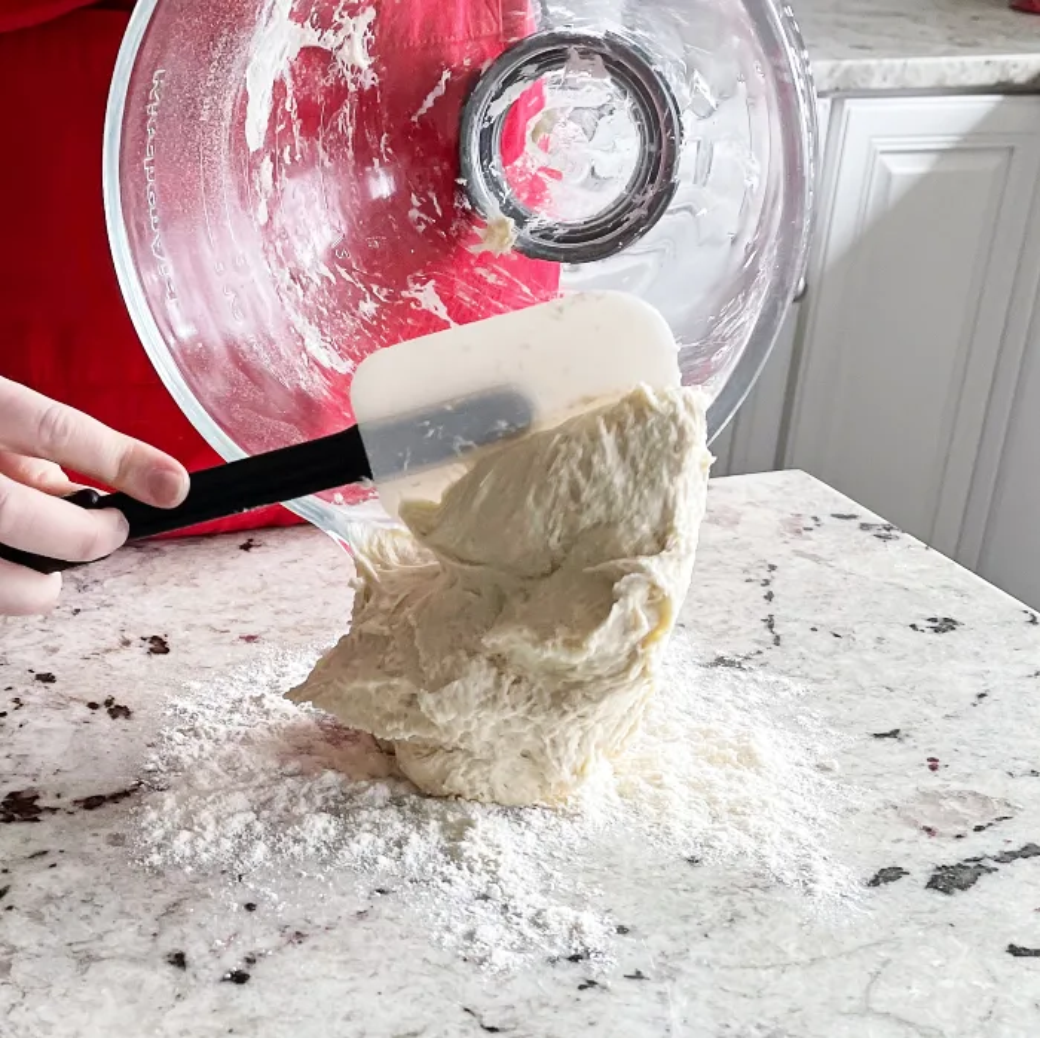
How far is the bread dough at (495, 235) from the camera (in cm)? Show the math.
Edges: (470, 245), (514, 245)
Actual size: about 2.6 cm
Size in the image = 514 - 470 = 44 px
Focal length: about 1250 px
Depth = focal length * actual size / size in the image = 1250 * 2.6 / 44 = 73.9 cm
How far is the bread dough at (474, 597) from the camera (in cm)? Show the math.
Edges: (638, 389), (444, 796)
Actual size: about 23.2 cm
Size in the image = sqrt((638 - 444)^2 + (796 - 389)^2) = 451 px
Depth = focal length * actual size / size in the image = 1250 * 23.2 / 451 = 64.3 cm
